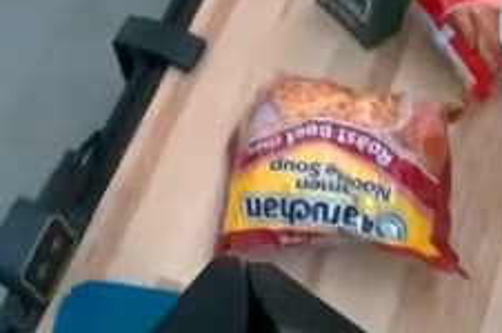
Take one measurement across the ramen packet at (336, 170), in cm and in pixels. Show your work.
True span: about 12.4 cm
Endpoints: (228, 161), (450, 181)
Span in pixels = sqrt((450 - 228)^2 + (181 - 161)^2) = 223 px
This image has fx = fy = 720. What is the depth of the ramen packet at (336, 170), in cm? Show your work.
Distance from the camera = focal length * true span / span in pixels = 720 * 12.4 / 223 = 40.0 cm
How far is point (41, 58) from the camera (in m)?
1.512
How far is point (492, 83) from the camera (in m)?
0.428
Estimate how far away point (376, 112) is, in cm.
40.4
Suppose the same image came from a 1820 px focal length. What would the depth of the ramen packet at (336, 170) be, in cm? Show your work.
Distance from the camera = focal length * true span / span in pixels = 1820 * 12.4 / 223 = 101.2 cm
